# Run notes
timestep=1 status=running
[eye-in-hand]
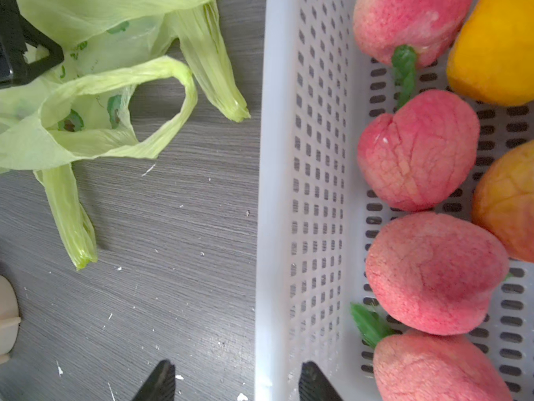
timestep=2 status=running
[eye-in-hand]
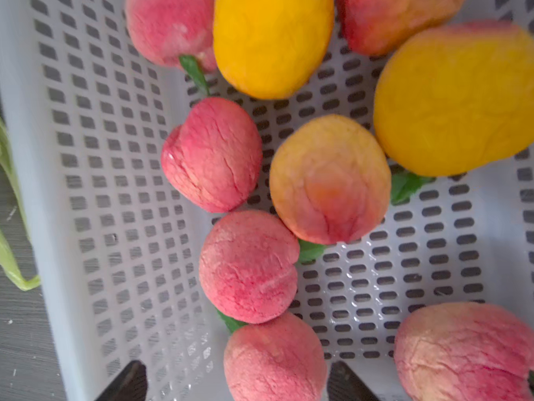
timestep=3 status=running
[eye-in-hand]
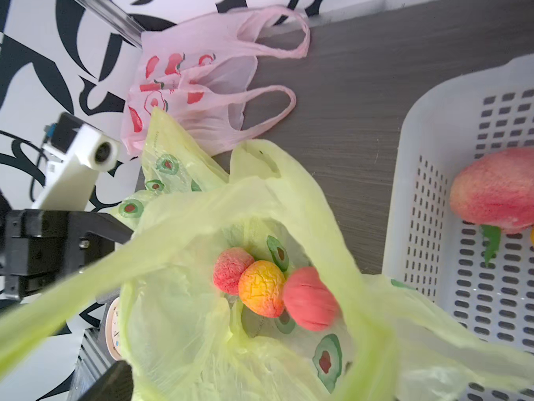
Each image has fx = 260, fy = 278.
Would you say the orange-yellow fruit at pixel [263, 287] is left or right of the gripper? right
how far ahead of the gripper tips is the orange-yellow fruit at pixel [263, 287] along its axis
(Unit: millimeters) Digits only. 166
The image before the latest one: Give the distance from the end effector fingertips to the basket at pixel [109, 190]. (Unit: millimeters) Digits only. 121
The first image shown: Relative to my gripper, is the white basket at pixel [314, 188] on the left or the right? right
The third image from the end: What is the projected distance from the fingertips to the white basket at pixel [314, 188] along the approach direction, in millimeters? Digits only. 88
